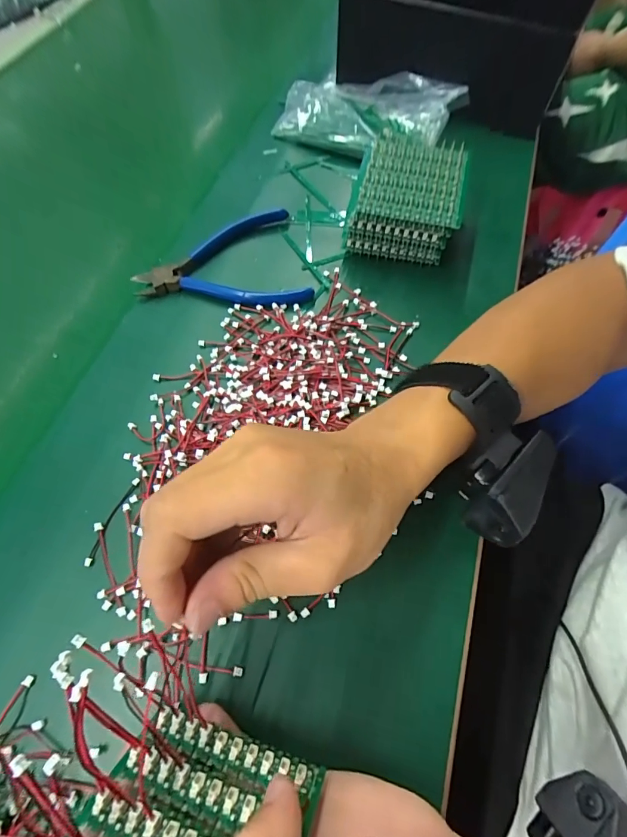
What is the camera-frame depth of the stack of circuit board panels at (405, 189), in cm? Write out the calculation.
Edges: (412, 136), (386, 259)
Actual size across the view ≈ 10.5 cm
Size in pixels = √((412 − 386)² + (259 − 136)²) = 126 px
Focal length ≈ 410 px
Distance = focal length × actual size ÷ size in pixels = 410 × 10.5 ÷ 126 = 34.2 cm
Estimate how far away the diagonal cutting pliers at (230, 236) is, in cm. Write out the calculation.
Edges: (131, 278), (314, 298)
Actual size across the view ≈ 15.6 cm
Size in pixels = √((314 − 131)² + (298 − 278)²) = 184 px
Distance = focal length × actual size ÷ size in pixels = 410 × 15.6 ÷ 184 = 34.8 cm
